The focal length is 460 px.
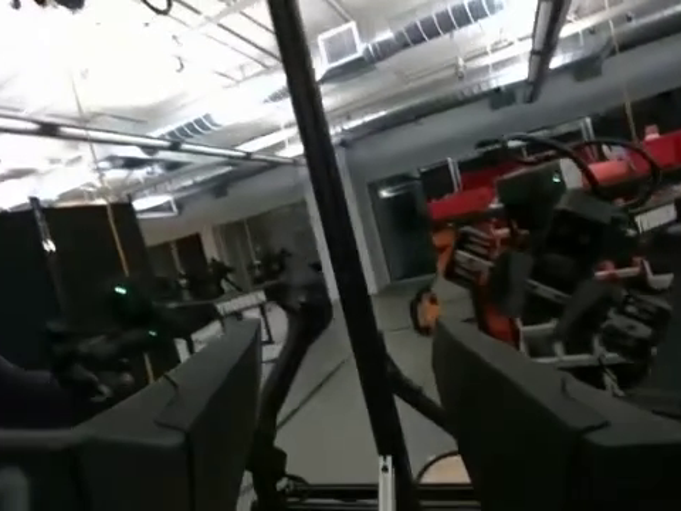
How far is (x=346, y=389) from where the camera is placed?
3.68m

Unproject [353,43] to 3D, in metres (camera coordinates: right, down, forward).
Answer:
(0.100, -1.752, 3.809)

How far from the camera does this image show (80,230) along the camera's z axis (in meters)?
2.07

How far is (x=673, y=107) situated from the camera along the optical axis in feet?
13.81

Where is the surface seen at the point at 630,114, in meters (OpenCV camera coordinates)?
(2.589, -1.268, 4.334)

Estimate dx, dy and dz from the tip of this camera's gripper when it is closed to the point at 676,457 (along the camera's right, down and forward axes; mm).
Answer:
(32, 1, -62)

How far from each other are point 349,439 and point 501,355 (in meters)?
2.96

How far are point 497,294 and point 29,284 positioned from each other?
2.05 metres

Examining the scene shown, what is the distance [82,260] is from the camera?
2.05 m

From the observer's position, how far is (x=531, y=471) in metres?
0.07

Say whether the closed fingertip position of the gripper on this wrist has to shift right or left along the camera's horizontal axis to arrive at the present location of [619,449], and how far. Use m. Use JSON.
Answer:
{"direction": "right", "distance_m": 0.031}

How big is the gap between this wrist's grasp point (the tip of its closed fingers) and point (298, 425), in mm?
3335

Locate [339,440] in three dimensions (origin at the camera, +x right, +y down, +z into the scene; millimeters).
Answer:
(-12, 1146, 2839)

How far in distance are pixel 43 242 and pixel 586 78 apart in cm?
490.9

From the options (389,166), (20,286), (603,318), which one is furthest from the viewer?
(389,166)

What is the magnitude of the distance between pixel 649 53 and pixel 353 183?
10.350ft

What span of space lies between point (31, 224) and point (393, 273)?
442.8 cm

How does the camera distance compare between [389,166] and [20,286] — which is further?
[389,166]

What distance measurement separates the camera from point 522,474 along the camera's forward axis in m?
0.07

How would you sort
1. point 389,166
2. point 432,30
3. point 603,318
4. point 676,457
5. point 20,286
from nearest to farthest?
point 676,457, point 603,318, point 20,286, point 432,30, point 389,166

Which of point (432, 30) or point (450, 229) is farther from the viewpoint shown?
point (432, 30)

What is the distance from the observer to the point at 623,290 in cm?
41.5

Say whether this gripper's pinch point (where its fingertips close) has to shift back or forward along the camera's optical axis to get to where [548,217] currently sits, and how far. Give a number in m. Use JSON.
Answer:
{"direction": "forward", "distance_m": 0.361}

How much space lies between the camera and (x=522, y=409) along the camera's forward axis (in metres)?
0.07

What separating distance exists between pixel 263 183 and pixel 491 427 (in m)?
5.47

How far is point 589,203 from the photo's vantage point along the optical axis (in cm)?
42.1
